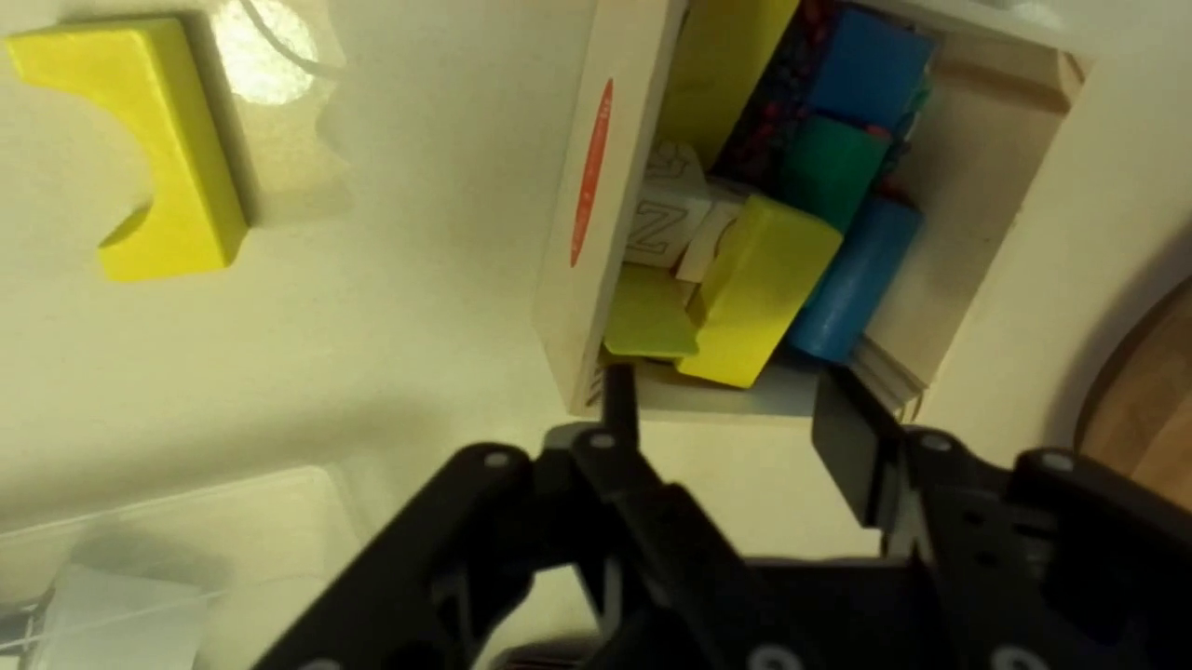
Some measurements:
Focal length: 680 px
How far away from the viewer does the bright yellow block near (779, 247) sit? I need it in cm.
about 19.8 cm
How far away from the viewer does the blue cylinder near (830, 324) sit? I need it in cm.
about 23.8 cm
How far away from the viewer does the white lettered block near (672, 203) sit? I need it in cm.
about 19.4 cm
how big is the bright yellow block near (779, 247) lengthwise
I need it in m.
about 0.059 m
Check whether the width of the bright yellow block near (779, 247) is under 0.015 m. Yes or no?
no
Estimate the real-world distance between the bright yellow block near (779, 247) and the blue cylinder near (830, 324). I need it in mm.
about 53 mm
